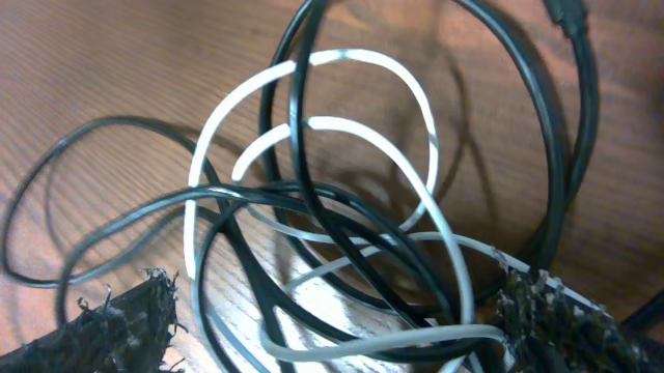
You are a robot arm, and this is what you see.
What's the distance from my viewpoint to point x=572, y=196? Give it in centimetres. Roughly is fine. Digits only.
11
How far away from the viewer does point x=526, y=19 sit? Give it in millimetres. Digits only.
126
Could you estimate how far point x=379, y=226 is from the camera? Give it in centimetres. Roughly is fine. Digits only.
12
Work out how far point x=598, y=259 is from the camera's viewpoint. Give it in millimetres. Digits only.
107
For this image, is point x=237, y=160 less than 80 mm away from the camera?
no
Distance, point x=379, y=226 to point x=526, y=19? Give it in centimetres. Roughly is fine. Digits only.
10
